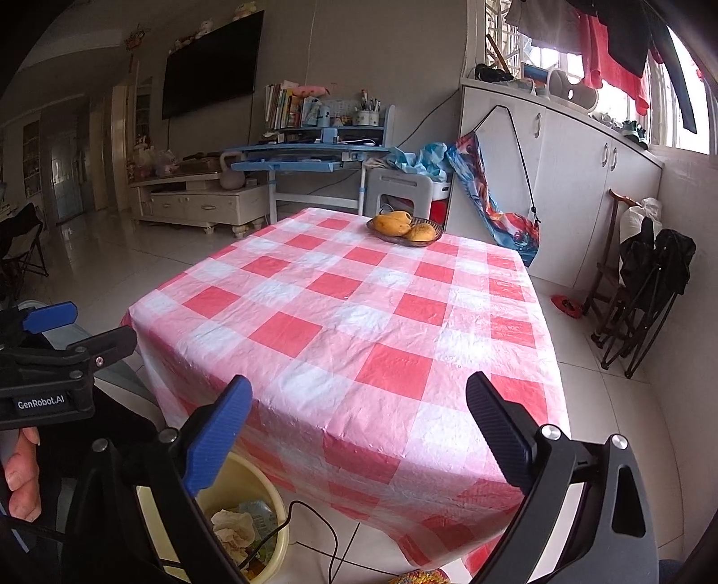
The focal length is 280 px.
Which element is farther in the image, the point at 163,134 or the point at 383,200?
the point at 163,134

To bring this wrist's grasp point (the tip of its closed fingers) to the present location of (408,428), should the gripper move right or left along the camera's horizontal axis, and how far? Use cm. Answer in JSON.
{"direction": "right", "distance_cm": 3.4}

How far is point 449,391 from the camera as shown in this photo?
0.686ft

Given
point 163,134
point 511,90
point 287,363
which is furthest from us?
point 163,134

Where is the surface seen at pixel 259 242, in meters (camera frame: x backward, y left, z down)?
(-0.445, 0.171, -0.100)

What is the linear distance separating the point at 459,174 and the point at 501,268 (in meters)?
0.853

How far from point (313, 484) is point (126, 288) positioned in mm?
1445

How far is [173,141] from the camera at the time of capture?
179.4 centimetres

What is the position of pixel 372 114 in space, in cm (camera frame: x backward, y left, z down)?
(-121.1, -7.1, -98.3)

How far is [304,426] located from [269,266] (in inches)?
10.25

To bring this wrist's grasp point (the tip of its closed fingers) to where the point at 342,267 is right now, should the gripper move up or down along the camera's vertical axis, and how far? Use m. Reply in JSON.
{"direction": "up", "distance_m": 0.084}

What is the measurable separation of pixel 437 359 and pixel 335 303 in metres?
0.132

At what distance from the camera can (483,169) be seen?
1.040m

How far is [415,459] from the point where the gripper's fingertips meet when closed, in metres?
0.082

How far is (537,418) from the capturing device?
178mm

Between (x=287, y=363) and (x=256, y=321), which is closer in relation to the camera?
(x=287, y=363)

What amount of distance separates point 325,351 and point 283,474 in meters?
0.185

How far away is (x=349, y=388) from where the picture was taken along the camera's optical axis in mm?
209

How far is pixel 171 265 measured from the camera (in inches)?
50.52

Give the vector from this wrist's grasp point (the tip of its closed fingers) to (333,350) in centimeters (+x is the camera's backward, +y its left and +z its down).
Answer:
(-11.8, 2.4, 0.8)

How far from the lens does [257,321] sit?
27.0cm

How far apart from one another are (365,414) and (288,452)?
9.7 cm

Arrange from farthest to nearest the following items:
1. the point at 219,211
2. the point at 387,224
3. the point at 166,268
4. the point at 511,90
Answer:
the point at 219,211, the point at 166,268, the point at 511,90, the point at 387,224

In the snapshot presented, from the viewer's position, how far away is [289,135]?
1.437 metres

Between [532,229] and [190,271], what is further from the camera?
[532,229]

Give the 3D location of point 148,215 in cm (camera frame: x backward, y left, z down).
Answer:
(-182.3, 185.4, -75.3)

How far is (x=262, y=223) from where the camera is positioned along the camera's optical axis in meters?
1.718
